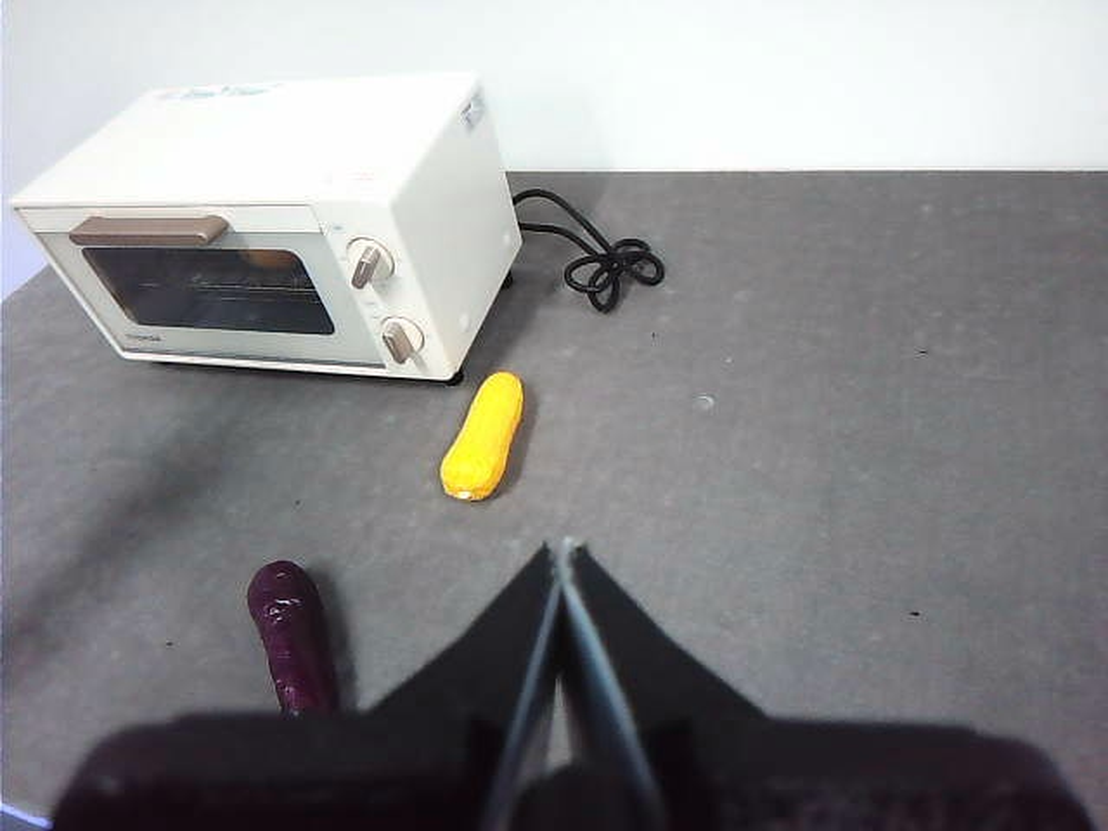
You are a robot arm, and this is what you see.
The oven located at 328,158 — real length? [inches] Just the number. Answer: 16.6
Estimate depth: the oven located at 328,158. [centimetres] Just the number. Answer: 60.5
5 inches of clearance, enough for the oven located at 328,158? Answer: no
